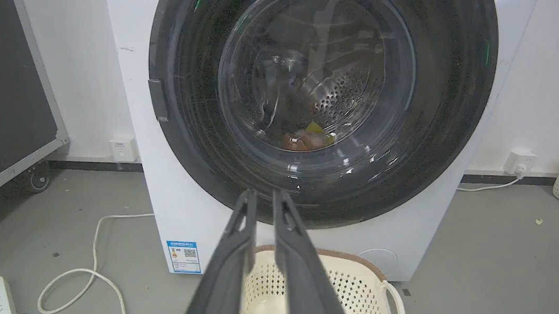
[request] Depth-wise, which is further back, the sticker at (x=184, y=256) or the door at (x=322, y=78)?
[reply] the sticker
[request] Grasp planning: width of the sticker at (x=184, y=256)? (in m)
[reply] 0.069 m
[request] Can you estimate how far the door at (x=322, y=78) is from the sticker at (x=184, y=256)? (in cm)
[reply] 49.2 cm
